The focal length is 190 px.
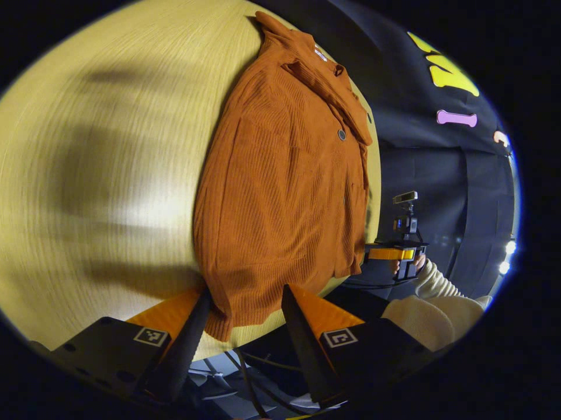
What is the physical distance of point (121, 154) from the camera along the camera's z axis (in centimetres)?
8.2

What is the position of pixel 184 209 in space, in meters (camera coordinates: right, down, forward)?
(-0.069, -0.001, 0.122)

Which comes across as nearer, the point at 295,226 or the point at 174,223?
the point at 174,223

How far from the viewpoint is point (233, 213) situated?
142 mm

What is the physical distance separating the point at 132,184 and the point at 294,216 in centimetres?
15.8

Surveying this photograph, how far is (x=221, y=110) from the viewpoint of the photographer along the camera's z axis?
0.13 m

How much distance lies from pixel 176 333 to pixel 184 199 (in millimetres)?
101

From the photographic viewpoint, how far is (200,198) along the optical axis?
0.414 ft

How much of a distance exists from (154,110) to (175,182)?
0.215 feet

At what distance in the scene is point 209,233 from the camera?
0.13 m

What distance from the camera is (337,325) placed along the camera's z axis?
0.08 meters

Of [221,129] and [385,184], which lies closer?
[221,129]

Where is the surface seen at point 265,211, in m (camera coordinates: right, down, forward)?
(-0.013, 0.001, 0.160)

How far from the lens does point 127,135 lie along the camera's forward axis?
82mm

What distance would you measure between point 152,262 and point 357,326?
0.14m

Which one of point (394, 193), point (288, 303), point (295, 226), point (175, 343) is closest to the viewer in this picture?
point (175, 343)

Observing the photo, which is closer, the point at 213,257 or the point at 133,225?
the point at 133,225

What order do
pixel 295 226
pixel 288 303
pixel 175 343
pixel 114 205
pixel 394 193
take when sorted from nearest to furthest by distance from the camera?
pixel 175 343 < pixel 114 205 < pixel 288 303 < pixel 295 226 < pixel 394 193

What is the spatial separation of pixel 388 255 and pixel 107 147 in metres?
0.49

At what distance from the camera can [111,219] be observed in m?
0.08

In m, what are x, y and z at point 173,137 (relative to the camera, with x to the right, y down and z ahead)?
(-0.074, -0.061, 0.108)

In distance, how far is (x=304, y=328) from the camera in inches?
3.06

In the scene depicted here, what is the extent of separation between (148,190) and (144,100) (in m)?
0.08
